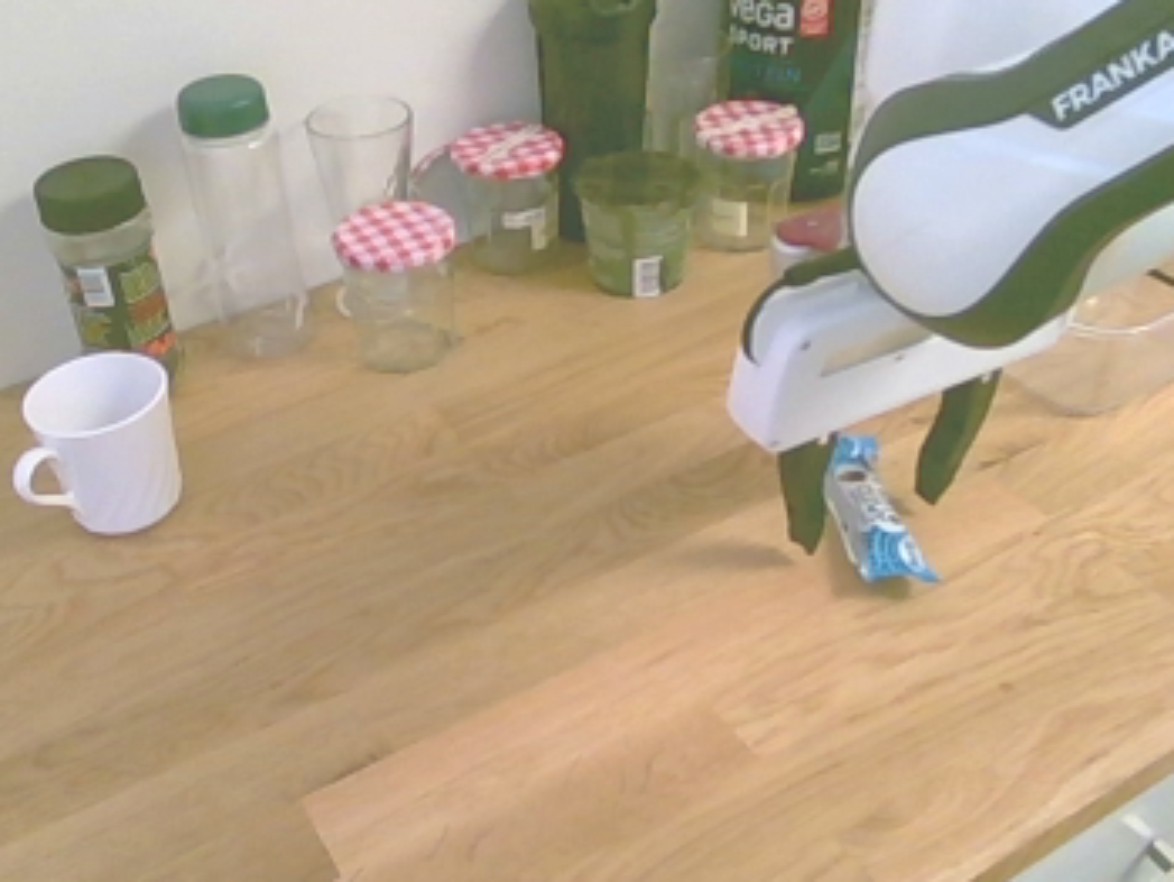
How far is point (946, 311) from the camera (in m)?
0.47
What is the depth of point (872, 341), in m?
0.64
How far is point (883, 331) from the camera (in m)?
0.63
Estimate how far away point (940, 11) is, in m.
0.53
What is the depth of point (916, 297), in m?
0.48
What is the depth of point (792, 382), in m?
0.62
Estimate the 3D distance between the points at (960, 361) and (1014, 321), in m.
0.22
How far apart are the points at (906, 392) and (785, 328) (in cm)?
9.7
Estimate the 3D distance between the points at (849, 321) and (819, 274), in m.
0.03
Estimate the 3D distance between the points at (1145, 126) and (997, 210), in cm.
5.4
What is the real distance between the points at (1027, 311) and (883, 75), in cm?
15.5
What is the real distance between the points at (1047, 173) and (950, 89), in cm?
5.0
